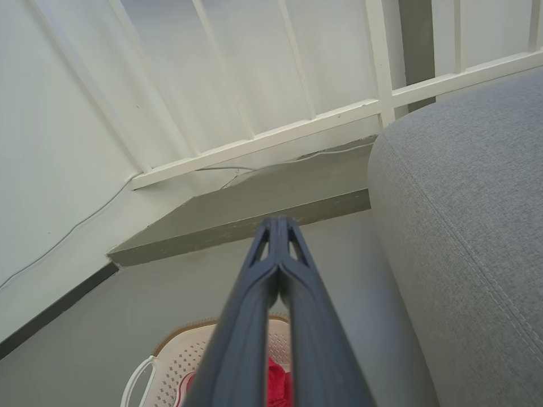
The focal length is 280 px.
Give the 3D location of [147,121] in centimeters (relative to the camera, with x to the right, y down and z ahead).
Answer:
(-43.1, -28.6, 95.1)

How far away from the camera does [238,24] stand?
0.872 meters

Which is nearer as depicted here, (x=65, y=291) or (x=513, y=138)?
(x=513, y=138)

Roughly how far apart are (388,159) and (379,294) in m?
0.299

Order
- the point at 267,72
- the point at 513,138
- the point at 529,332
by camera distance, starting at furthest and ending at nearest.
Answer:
the point at 267,72 > the point at 513,138 > the point at 529,332

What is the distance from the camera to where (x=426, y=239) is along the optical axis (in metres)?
0.294

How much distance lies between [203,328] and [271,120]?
2.578 ft

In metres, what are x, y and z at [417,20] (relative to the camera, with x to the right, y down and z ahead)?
(0.438, -0.552, 0.814)

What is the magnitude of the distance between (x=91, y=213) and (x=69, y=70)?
0.443 m

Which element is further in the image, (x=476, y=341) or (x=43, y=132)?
(x=43, y=132)

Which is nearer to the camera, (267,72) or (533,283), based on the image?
(533,283)

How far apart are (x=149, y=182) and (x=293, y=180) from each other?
0.498 m

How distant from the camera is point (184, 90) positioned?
100.1 centimetres

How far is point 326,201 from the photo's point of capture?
80.3 centimetres

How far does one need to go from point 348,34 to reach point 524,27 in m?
0.463

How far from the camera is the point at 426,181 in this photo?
0.329 metres

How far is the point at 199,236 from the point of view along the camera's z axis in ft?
2.956

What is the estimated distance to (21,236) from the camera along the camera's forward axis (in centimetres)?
79.7

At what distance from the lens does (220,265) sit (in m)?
0.823

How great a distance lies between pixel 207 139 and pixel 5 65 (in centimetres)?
62.3

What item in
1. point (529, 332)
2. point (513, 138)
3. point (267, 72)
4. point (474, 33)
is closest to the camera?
point (529, 332)

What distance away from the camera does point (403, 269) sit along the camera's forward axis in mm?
366

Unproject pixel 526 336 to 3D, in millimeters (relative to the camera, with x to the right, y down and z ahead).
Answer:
(171, 89, 179)
